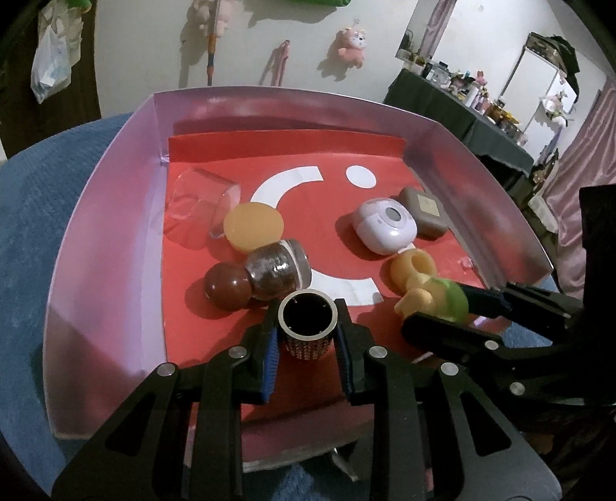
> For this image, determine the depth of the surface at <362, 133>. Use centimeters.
22.5
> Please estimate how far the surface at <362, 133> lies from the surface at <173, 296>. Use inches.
8.9
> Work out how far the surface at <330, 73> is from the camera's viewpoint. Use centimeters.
111.9
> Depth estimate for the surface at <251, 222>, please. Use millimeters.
144
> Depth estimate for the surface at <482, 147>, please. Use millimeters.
958
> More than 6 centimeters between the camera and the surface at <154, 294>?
yes
